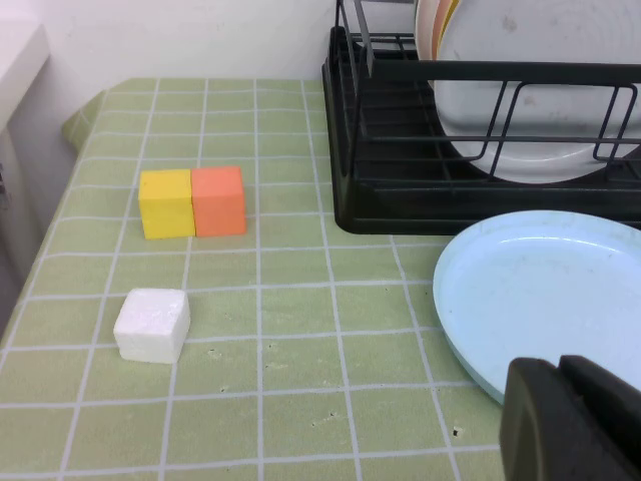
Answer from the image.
width of the white cube, in cm? Answer in JSON.
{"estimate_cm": 4.5}
